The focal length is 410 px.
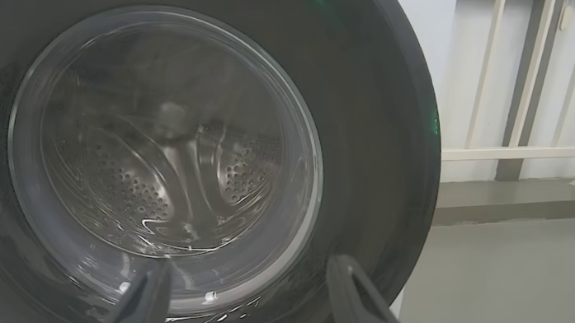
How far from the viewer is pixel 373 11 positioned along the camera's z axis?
0.311 m

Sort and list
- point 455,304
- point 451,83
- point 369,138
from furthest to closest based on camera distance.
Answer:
point 451,83 > point 455,304 > point 369,138

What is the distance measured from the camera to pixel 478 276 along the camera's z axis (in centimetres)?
110.0

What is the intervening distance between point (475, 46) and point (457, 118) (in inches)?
9.69

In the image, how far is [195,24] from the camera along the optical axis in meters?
0.362

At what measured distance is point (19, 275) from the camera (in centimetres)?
37.0

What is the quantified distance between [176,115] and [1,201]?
0.193 meters

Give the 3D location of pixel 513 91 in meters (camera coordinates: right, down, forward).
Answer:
(0.822, -0.250, 1.566)

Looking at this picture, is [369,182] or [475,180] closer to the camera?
[369,182]

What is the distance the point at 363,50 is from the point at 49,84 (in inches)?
11.05

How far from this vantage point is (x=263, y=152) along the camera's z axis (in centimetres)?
43.8

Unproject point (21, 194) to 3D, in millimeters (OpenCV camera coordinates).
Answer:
(-270, 32, 383)

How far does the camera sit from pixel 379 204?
1.238 feet

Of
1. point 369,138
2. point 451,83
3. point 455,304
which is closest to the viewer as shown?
point 369,138

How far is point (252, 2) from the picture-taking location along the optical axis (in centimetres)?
33.5

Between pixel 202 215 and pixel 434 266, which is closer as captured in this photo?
pixel 202 215

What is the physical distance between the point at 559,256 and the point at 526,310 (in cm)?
35.4

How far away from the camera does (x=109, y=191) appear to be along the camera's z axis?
1.433 ft

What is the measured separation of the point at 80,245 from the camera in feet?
1.423

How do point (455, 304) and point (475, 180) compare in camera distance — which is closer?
point (455, 304)

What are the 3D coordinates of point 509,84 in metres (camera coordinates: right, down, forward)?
(0.798, -0.274, 1.551)

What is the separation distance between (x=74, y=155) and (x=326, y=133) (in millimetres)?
264

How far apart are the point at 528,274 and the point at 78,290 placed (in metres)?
1.145
